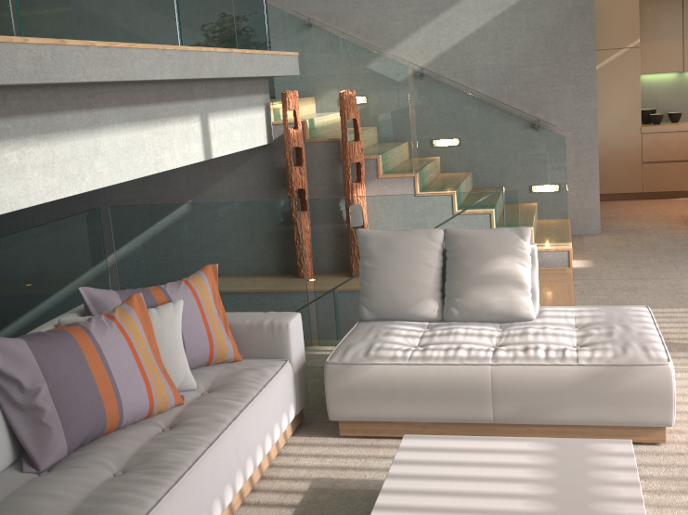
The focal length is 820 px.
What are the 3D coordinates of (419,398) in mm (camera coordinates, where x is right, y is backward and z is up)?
(349, -3814, -650)

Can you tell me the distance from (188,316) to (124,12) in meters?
1.96

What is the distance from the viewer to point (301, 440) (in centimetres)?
403

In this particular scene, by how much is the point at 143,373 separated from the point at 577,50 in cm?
596

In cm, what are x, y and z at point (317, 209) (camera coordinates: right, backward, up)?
(-17, -521, 31)

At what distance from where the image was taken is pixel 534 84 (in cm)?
798

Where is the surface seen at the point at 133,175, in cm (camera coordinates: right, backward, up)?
(-126, -496, 49)

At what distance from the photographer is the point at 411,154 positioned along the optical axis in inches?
280

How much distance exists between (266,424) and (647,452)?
167 cm

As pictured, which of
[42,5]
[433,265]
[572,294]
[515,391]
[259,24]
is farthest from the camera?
[259,24]

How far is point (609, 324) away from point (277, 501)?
1849 millimetres

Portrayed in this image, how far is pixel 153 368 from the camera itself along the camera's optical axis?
3.41m

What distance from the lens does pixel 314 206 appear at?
5.21 m

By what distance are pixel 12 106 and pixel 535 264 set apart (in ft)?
8.96

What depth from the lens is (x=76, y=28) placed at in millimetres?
4251

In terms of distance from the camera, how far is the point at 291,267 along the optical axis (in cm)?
534

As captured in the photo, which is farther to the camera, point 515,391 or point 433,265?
point 433,265

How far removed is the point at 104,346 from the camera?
3258mm

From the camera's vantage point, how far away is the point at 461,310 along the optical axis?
433 centimetres

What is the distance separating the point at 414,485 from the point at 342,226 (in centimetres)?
245

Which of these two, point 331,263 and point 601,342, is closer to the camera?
point 601,342

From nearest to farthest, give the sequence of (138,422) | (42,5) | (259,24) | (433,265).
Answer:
(138,422)
(42,5)
(433,265)
(259,24)

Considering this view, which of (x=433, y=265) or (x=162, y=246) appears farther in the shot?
(x=162, y=246)
